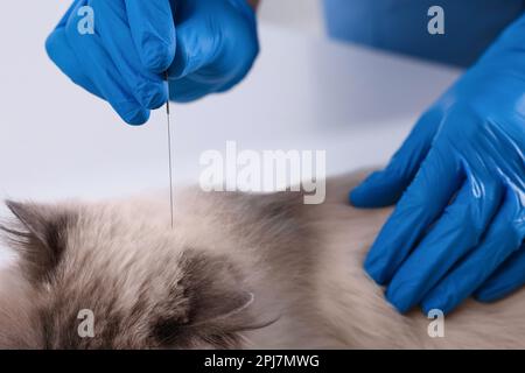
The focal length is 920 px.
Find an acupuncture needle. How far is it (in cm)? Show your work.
Location: (169, 152)
Edge pixels: (167, 71), (172, 229)
Apparent size = √((172 − 167)² + (229 − 71)²) = 158 px
True size ≈ 6.8 cm
Distance = focal length × true size / apparent size = 920 × 6.8 / 158 = 39.6 cm
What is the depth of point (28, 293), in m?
0.34
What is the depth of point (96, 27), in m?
0.38
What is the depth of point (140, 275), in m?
0.33
